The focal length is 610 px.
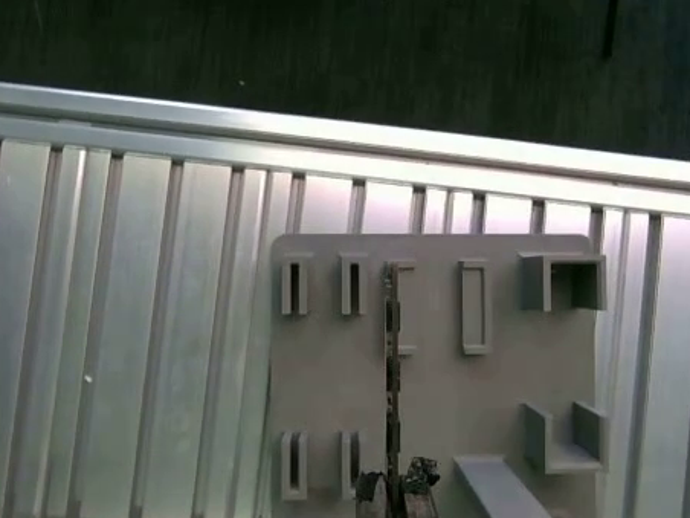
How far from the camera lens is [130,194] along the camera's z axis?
1.281 ft

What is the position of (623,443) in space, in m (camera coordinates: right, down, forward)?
(0.182, 0.120, 0.392)

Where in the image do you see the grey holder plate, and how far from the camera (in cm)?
[493,390], 38.5 cm

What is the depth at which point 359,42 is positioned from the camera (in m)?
1.198

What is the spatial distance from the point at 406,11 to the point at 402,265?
972 mm

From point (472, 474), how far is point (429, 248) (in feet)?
0.458

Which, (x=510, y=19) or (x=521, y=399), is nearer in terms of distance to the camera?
(x=521, y=399)

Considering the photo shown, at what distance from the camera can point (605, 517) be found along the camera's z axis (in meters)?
0.393

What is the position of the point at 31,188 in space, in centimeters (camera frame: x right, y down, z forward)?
(-20.2, -4.5, 39.0)

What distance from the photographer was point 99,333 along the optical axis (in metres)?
0.389

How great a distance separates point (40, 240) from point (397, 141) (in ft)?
0.787

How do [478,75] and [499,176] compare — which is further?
[478,75]

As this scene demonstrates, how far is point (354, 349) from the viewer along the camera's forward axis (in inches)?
15.13

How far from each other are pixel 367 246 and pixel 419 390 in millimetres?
96

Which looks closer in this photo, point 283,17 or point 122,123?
point 122,123

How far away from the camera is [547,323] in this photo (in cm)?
38.7

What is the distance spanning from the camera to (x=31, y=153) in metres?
0.390

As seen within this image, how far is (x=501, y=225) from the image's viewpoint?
39.4 cm
